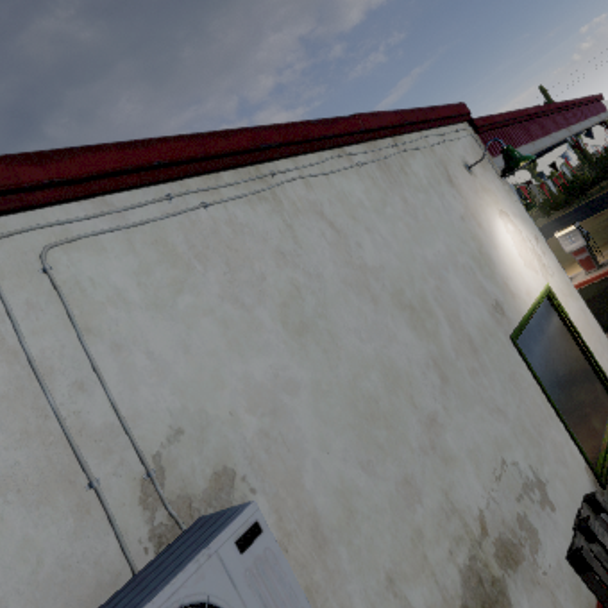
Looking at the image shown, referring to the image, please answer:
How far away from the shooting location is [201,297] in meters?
3.13

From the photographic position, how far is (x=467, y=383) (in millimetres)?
4696

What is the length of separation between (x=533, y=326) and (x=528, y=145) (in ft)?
14.0

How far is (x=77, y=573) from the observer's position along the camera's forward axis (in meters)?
2.25

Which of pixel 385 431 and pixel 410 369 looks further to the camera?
pixel 410 369

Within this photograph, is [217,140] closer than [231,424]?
No

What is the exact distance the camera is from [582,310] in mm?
7391

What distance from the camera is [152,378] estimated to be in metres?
2.75

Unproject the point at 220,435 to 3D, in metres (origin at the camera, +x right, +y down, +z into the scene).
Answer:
(-0.40, 0.61, 2.89)

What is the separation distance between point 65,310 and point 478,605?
2965mm

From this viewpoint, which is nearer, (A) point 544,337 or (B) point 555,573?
(B) point 555,573

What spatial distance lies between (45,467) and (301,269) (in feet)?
6.56

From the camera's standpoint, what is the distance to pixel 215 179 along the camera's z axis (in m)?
3.57

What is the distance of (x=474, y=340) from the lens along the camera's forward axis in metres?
5.08

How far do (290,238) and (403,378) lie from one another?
1.26 meters

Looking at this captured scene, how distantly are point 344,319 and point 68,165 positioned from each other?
6.59ft

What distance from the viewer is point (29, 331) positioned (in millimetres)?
2419

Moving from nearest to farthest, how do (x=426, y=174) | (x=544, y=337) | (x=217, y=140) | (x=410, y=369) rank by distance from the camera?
(x=217, y=140), (x=410, y=369), (x=426, y=174), (x=544, y=337)

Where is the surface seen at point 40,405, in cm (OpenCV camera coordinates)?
(-105, 38, 235)

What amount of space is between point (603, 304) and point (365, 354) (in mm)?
12797

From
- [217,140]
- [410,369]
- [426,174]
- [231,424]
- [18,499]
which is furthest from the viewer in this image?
[426,174]

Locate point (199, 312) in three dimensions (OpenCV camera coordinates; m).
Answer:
(-0.56, 0.03, 3.08)

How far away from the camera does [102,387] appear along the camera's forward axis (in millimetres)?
2550
